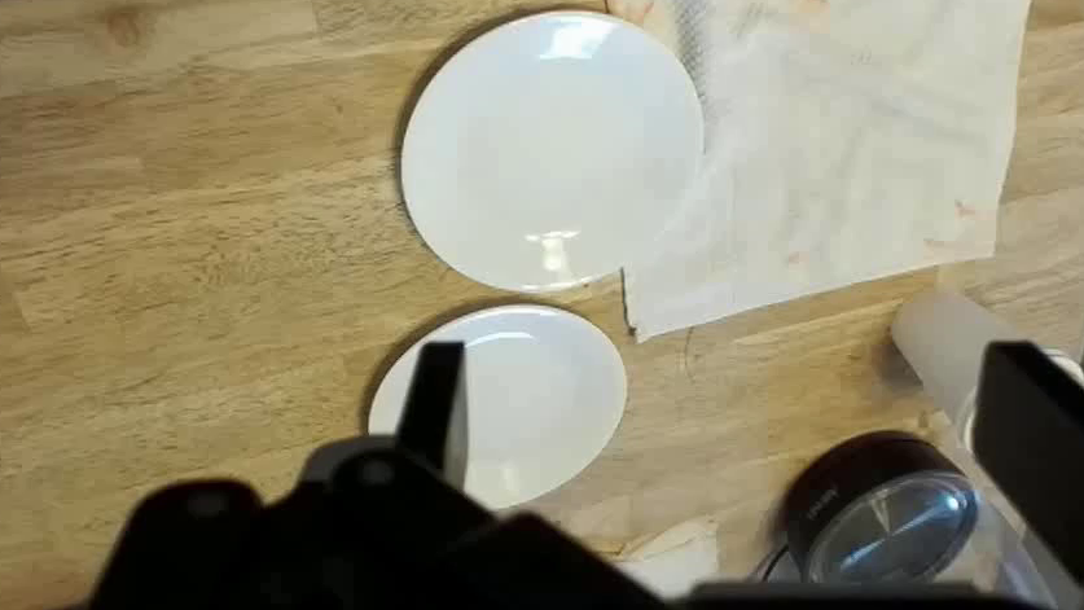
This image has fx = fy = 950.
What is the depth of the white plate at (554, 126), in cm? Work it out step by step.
True size ≈ 16.9 cm
Opposite edges: (466, 274), (632, 24)
Size in pixels = √((632 - 466)² + (274 - 24)²) = 300 px
Distance = focal length × true size / size in pixels = 950 × 16.9 / 300 = 53.5 cm
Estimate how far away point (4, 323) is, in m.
0.502
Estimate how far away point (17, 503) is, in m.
0.567
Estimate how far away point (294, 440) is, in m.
0.599
